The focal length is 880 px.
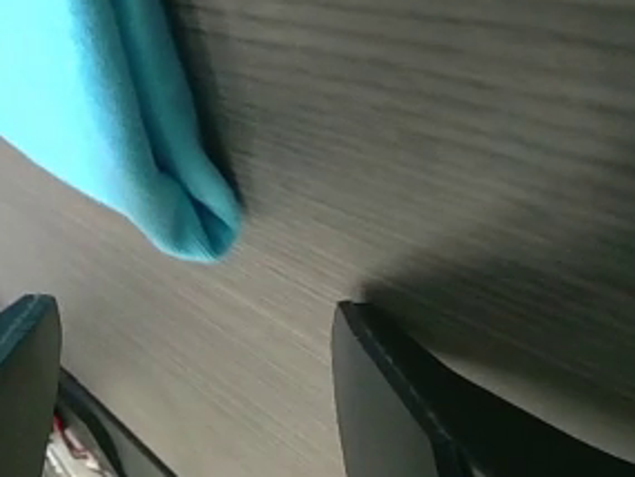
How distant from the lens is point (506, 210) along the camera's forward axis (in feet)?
0.348

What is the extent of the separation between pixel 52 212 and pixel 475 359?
196 millimetres

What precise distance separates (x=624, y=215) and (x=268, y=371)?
0.132 metres

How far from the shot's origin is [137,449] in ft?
1.552

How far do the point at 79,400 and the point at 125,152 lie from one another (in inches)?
16.34

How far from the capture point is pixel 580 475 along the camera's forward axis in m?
0.076

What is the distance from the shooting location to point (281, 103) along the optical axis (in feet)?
0.425

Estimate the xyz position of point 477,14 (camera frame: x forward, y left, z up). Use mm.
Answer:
(90, -16, 23)

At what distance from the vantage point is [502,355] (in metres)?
0.127

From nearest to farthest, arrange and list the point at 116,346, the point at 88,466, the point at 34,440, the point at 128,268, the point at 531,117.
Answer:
the point at 531,117
the point at 34,440
the point at 128,268
the point at 116,346
the point at 88,466

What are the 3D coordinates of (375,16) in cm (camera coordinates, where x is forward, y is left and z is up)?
(10.2, -0.6, 2.6)

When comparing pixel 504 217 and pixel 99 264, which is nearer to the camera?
pixel 504 217

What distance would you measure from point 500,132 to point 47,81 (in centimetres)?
9.0

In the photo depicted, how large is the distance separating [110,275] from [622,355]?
7.86 inches

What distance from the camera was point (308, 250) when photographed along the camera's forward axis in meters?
0.154

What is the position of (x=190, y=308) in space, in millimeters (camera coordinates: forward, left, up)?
(231, 34, -19)

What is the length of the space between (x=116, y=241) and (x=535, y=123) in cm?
17.5

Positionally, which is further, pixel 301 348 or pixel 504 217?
pixel 301 348

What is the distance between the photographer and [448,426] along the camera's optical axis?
9.1cm

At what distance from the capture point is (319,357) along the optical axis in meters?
0.181

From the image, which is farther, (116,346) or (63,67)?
(116,346)

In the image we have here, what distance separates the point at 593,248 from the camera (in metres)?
0.099

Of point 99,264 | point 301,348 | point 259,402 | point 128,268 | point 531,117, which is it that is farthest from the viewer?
point 99,264
